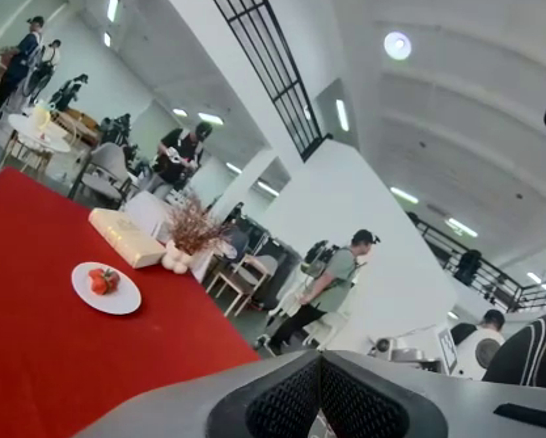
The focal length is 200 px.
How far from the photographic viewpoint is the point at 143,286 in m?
0.465

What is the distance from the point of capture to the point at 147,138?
524.1cm

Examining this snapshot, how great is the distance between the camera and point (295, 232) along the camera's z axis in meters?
3.490

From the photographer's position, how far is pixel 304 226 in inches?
137.49

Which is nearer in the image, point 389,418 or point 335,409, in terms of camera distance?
point 389,418

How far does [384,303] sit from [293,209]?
2313mm

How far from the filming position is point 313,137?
4.474 m

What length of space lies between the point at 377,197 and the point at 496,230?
3.697 meters

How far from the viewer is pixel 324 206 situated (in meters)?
3.557

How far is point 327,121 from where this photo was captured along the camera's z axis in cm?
470.9

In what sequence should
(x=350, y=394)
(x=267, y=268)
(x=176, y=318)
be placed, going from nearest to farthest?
(x=350, y=394) → (x=176, y=318) → (x=267, y=268)

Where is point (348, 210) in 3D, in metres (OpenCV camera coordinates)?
(1.315, -0.176, 3.311)

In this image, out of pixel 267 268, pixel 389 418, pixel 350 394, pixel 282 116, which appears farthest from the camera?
pixel 282 116

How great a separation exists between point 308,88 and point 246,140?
5.426 ft

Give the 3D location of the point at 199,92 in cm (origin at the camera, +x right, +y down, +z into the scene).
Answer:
(-151.9, -252.4, 375.3)

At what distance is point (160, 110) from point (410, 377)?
683.5 centimetres

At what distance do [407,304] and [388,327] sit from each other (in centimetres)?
44.0

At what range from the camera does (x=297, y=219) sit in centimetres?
362.1

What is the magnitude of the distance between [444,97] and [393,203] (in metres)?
2.533

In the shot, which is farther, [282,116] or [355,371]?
[282,116]

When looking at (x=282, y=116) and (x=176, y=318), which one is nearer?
(x=176, y=318)

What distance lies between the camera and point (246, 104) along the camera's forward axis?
10.070 ft

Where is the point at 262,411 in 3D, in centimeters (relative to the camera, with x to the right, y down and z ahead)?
(-0.8, 6.9, 5.3)
